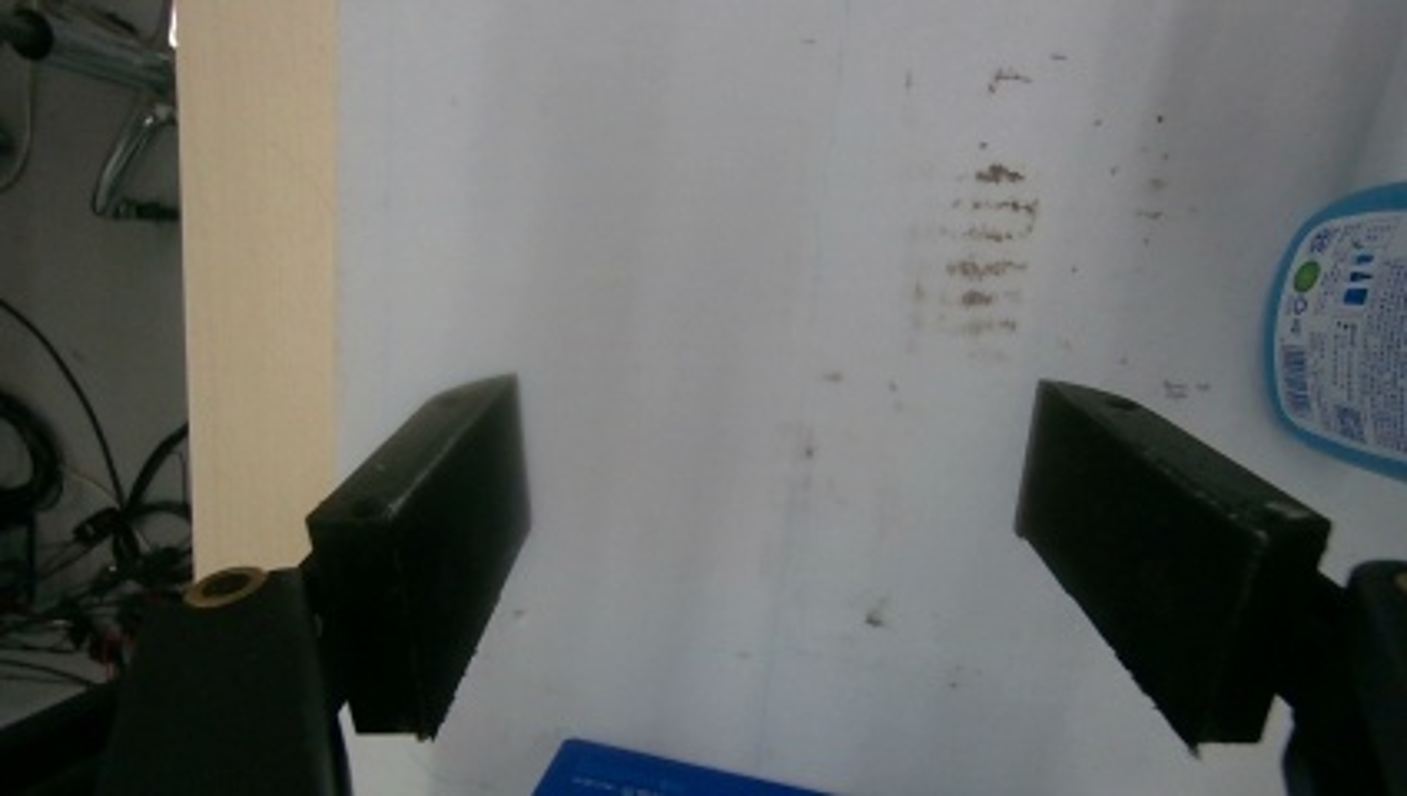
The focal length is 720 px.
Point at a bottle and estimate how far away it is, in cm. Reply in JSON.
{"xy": [1335, 320], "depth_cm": 21.9}
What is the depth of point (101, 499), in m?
1.20
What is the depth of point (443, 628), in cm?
8.0
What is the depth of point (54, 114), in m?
1.10
